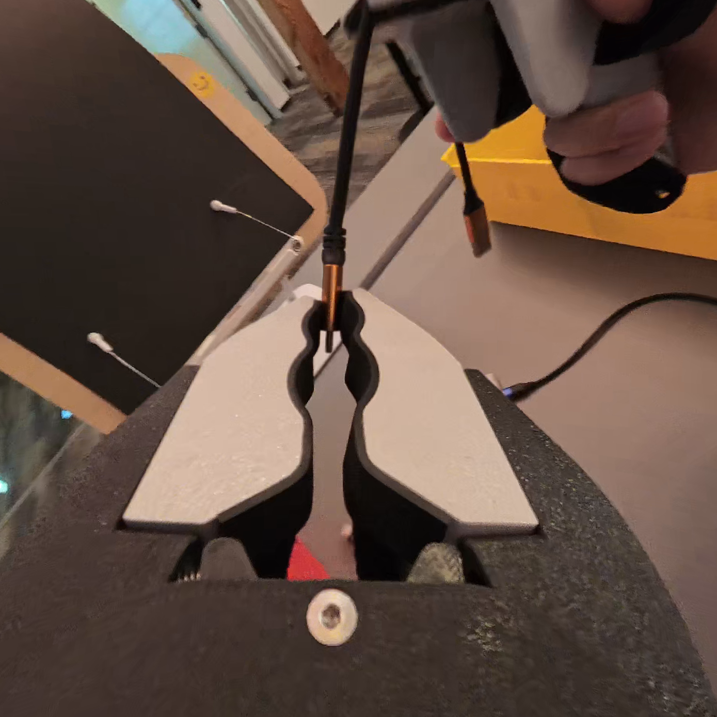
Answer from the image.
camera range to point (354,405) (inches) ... 18
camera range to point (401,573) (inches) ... 13
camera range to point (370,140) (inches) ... 97
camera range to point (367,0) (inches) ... 4
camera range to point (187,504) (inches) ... 3
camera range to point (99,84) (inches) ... 14
